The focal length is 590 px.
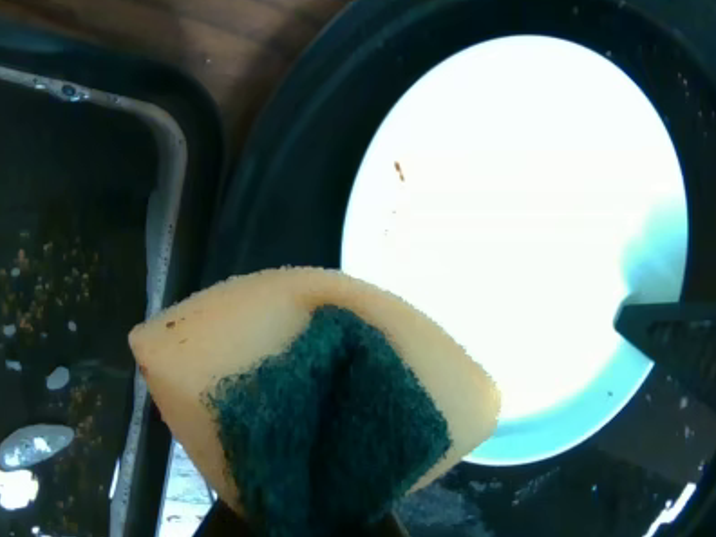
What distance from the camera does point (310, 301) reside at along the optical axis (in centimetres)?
8.2

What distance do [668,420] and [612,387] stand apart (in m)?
0.052

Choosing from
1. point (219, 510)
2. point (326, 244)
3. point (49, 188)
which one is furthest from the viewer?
point (326, 244)

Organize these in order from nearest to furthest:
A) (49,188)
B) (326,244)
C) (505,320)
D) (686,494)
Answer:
1. (49,188)
2. (326,244)
3. (505,320)
4. (686,494)

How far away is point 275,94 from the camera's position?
0.218 metres

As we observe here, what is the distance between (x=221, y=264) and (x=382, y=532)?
0.162 meters

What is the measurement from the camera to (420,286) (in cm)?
26.5

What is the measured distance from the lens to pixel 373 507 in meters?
0.071

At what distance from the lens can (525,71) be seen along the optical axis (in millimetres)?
277

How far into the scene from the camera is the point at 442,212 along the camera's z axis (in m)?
0.266

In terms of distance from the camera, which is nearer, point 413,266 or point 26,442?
point 26,442

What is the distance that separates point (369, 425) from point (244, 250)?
0.158m

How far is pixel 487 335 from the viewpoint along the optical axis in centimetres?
28.6

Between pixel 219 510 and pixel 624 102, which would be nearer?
pixel 219 510

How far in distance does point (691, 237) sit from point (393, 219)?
0.608ft

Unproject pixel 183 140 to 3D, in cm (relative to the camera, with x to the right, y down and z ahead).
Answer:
(-6.5, -4.7, 21.2)

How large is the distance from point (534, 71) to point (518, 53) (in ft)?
0.040

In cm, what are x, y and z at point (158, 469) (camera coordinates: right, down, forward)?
(-7.7, 7.7, 21.9)

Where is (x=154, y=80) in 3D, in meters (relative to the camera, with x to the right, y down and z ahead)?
(-0.072, -0.066, 0.200)

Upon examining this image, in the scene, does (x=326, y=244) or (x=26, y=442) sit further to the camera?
(x=326, y=244)

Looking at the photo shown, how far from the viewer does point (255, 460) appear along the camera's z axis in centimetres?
6.9

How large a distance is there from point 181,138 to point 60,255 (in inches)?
2.40

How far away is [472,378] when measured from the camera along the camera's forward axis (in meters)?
0.085
